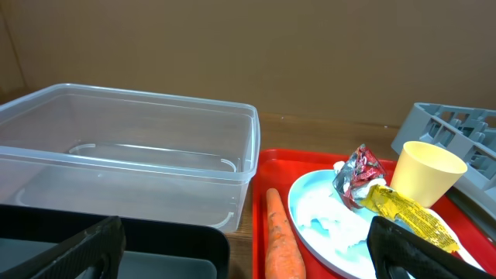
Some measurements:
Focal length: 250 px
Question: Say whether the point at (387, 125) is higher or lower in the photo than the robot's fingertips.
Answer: In the photo, the point at (387, 125) appears higher than the robot's fingertips.

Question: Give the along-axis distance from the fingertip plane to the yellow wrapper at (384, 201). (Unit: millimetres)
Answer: 185 millimetres along the approach axis.

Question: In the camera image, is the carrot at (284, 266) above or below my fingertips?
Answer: In the camera image, the carrot at (284, 266) is below the fingertips.

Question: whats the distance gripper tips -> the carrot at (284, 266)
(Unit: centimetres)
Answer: 15.8 centimetres, roughly.

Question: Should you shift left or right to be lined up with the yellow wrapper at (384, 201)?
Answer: I'd say right.

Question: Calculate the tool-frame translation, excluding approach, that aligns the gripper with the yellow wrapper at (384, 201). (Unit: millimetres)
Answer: It's 176 millimetres right and 140 millimetres down.

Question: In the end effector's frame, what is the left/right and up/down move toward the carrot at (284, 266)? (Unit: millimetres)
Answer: The gripper should go 34 millimetres right and 130 millimetres down.

